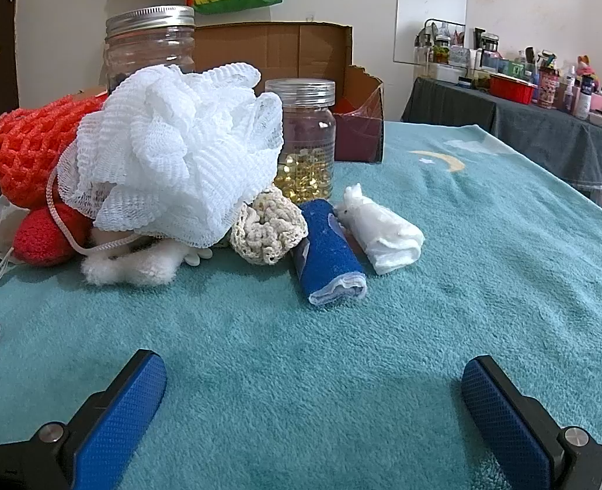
Input: Measure how far pixel [301, 220] and pixel [223, 110] are from each other. I need it in m.
Output: 0.058 m
Input: Measure how far pixel [404, 404] and pixel [149, 294] are from each other. I need it in m.
Output: 0.110 m
Input: Measure how far pixel [434, 51] and pixel [533, 249] are from each other. I need it in m.
Output: 1.307 m
Input: Depth reading at pixel [542, 316], in m?
Output: 0.132 m
Input: I need to know if pixel [533, 249] is closer than 0.09 m to the camera.
Output: no
Input: Give the depth of pixel [149, 294] relative to the camera. I need it in m.
Output: 0.145 m
Input: How far is pixel [404, 404] from where the picture was taken, in m?
Output: 0.099 m
